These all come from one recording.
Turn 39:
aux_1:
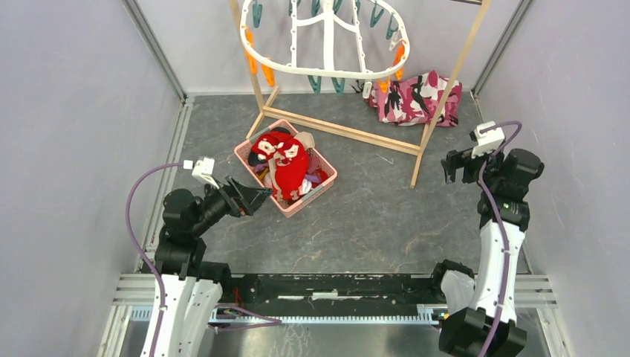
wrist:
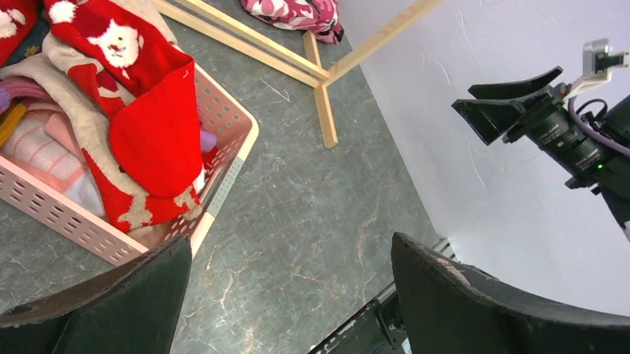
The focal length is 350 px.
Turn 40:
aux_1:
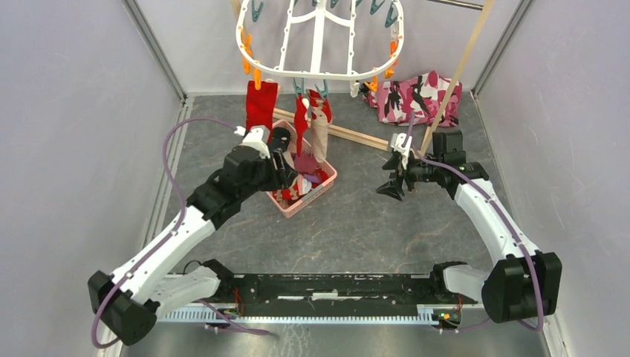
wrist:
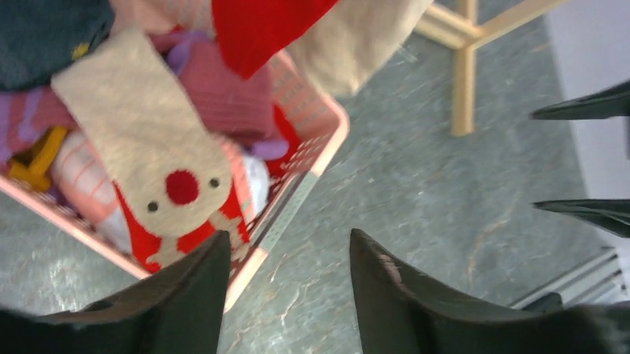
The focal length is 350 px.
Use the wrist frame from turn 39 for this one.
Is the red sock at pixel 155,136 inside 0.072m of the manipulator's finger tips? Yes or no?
no
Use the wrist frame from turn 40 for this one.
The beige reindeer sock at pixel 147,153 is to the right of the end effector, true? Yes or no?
no
